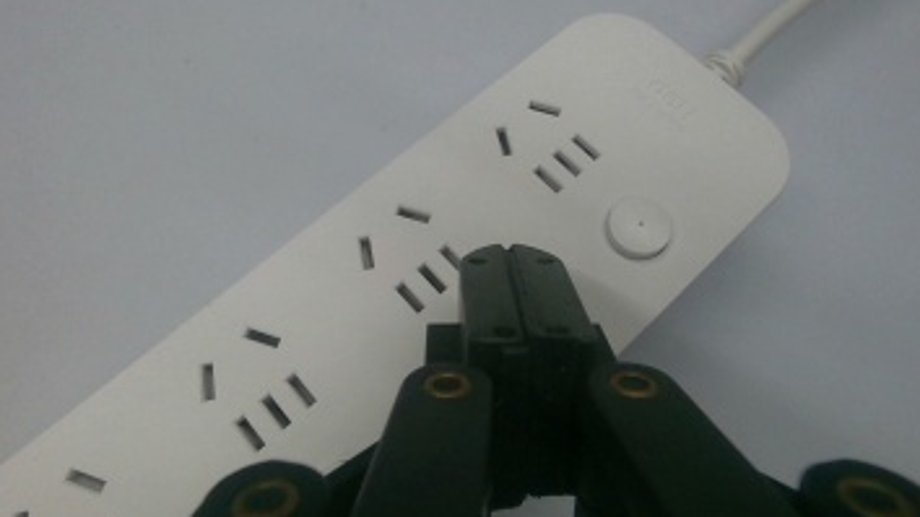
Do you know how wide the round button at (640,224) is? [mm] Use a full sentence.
The real-world width of the round button at (640,224) is close to 14 mm.
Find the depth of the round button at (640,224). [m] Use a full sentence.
Seen from the camera, the round button at (640,224) lies at a depth of 0.124 m.
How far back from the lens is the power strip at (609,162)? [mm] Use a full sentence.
From the lens, the power strip at (609,162) is about 131 mm away.
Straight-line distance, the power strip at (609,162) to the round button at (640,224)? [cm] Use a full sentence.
The 3D distance between the power strip at (609,162) and the round button at (640,224) comes to 1.7 cm.
